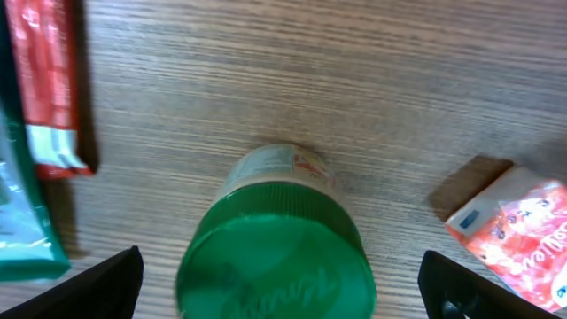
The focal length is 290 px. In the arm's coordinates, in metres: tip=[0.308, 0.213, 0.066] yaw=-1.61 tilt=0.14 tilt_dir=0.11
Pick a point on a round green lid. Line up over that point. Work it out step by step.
Round green lid: pixel (275, 264)
Going straight down, the gripper lands at: (280, 264)
Gap right in the image ≈ -0.001 m
Gap up in the image ≈ 0.007 m
Image right, in the arm's axes = (cos(yaw), sin(yaw)) = (cos(-1.61), sin(-1.61)) = (-0.039, -0.999)
Image up, in the arm's axes = (-sin(yaw), cos(yaw)) = (0.999, -0.039)
Move = gap right × image right + gap up × image up = -0.001 × (-0.039, -0.999) + 0.007 × (0.999, -0.039) = (0.007, 0.001) m
Target = tip + move = (0.308, 0.213) + (0.007, 0.001) = (0.315, 0.214) m
Distance to move = √(0.007² + 0.001²) = 0.007 m
Already lined up (within 0.02 m)? 0.007 < 0.02, so yes
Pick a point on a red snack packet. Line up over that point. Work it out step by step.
Red snack packet: pixel (38, 17)
Going straight down, the gripper lands at: (280, 264)
Gap right in the image ≈ -0.120 m
Gap up in the image ≈ 0.086 m
Image right, in the arm's axes = (cos(yaw), sin(yaw)) = (cos(-1.61), sin(-1.61)) = (-0.039, -0.999)
Image up, in the arm's axes = (-sin(yaw), cos(yaw)) = (0.999, -0.039)
Move = gap right × image right + gap up × image up = -0.120 × (-0.039, -0.999) + 0.086 × (0.999, -0.039) = (0.091, 0.117) m
Target = tip + move = (0.308, 0.213) + (0.091, 0.117) = (0.399, 0.330) m
Distance to move = √(0.091² + 0.117²) = 0.148 m
Already lined up (within 0.02 m)? 0.148 ≥ 0.02, so no
